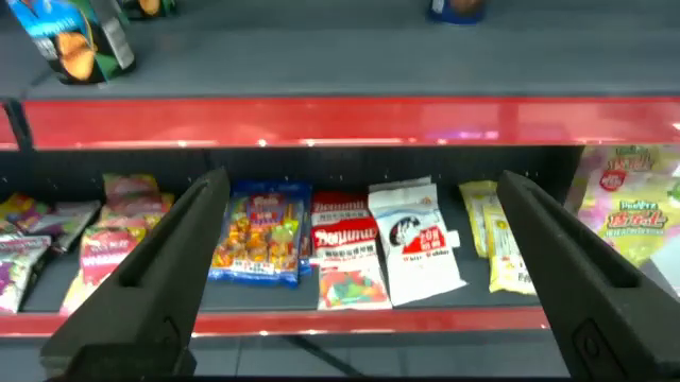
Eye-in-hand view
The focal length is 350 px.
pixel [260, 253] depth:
630 mm.
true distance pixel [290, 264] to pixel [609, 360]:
568 mm.
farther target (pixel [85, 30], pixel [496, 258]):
Pixel [496, 258].
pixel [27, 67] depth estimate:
333 mm.
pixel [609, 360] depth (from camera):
72 mm.
